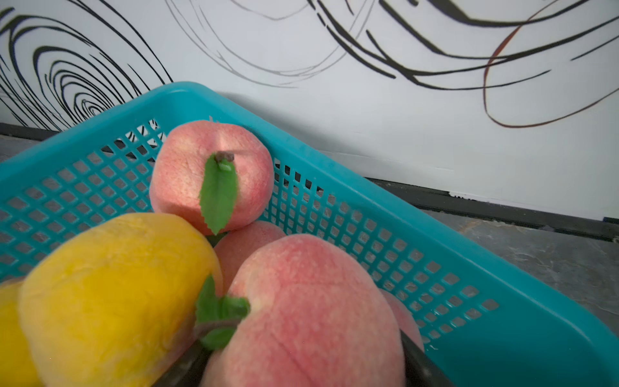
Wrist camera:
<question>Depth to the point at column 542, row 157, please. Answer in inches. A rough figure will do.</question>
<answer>about 10 inches</answer>
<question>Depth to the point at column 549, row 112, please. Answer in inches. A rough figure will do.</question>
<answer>about 9 inches</answer>
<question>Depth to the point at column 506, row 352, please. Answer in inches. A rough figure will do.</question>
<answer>about 5 inches</answer>
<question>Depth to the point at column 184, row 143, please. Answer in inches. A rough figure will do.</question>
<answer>about 5 inches</answer>
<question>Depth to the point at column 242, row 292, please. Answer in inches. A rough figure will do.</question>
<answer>about 3 inches</answer>
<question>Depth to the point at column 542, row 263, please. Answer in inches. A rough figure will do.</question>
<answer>about 9 inches</answer>
